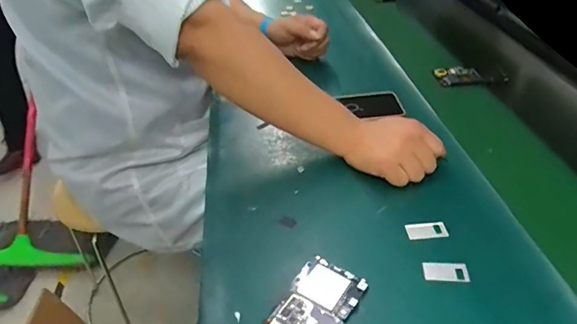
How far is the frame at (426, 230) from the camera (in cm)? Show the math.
Edges: (406, 232), (446, 229)
True size ≈ 4.6 cm
Size in pixels = √((446 - 406)² + (232 - 229)²) = 40 px
Focal length ≈ 430 px
Distance from the camera = focal length · true size / size in pixels = 430 · 4.6 / 40 = 49.4 cm
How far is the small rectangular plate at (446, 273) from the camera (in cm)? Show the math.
Edges: (422, 271), (468, 273)
True size ≈ 4.7 cm
Size in pixels = √((468 - 422)² + (273 - 271)²) = 46 px
Distance from the camera = focal length · true size / size in pixels = 430 · 4.7 / 46 = 43.9 cm
